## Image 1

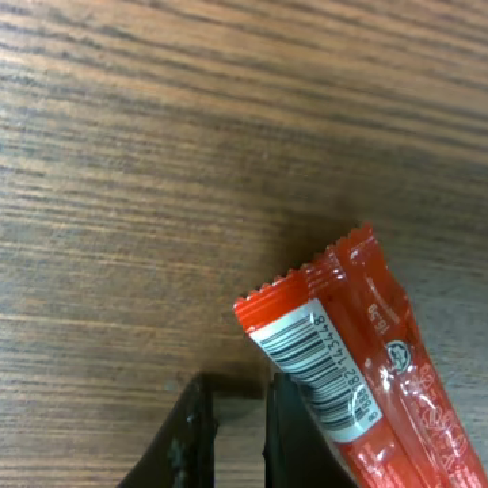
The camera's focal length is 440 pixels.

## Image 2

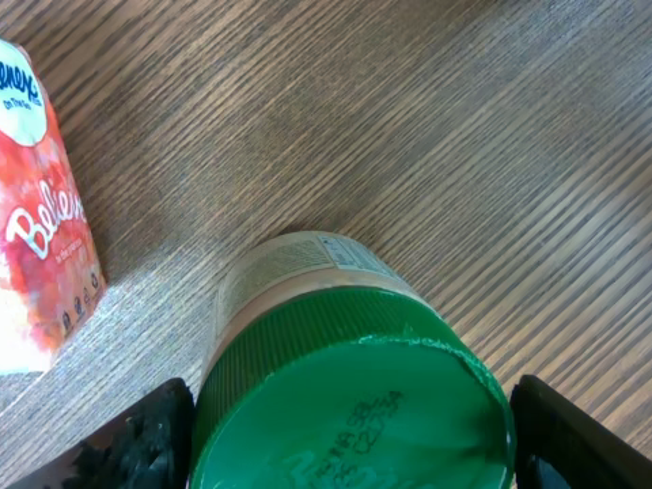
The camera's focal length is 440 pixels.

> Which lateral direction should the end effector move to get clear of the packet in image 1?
Left
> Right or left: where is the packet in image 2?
Left
